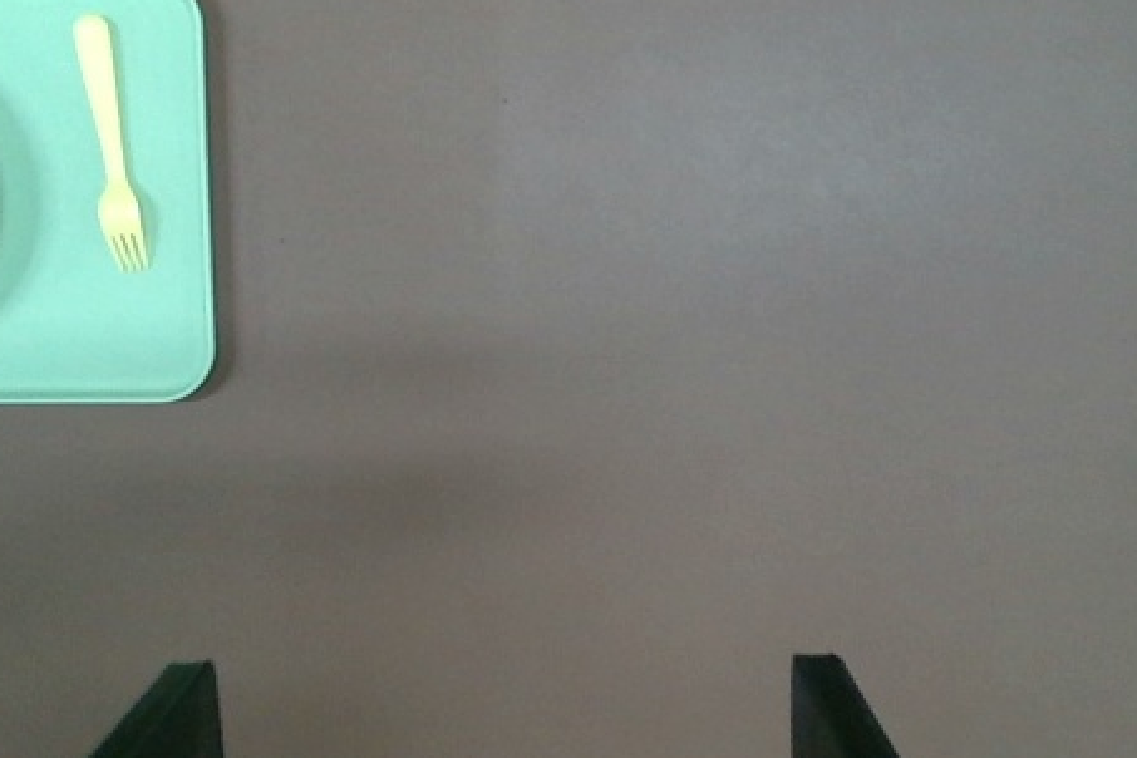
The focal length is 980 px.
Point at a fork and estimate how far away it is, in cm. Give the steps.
Position in the image: (94, 36)
Edges: (86, 16), (129, 269)
Size in pixels = √((129 − 86)² + (269 − 16)²) = 257 px
True size ≈ 15.6 cm
Distance = focal length × true size ÷ size in pixels = 980 × 15.6 ÷ 257 = 59.5 cm
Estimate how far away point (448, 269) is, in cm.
60.1
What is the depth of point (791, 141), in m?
0.59
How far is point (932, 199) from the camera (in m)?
0.59
